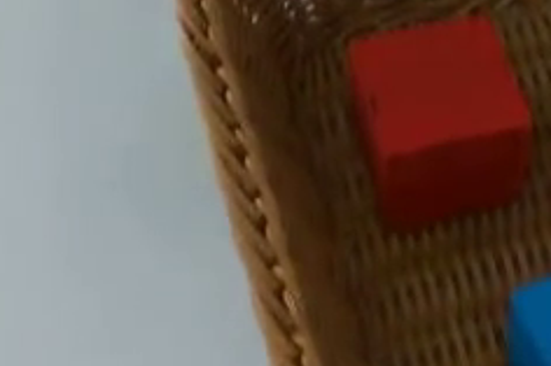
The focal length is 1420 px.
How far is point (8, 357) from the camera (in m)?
0.472
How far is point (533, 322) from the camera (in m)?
0.412
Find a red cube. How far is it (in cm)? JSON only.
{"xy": [440, 103], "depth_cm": 45.3}
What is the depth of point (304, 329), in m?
0.406
